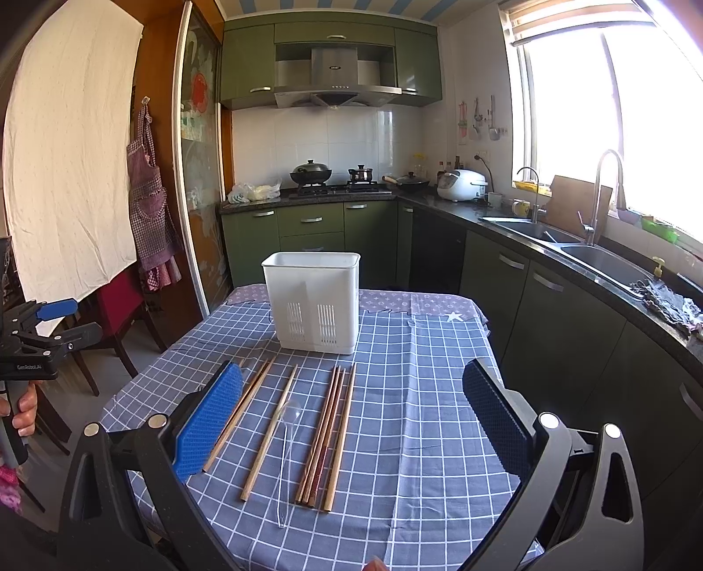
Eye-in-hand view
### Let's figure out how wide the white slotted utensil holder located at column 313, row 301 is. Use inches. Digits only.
5.5

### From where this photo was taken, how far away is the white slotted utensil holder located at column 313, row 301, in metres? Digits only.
0.400

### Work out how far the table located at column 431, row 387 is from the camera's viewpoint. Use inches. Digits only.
14.3

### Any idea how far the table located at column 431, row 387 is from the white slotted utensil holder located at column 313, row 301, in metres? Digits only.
0.215

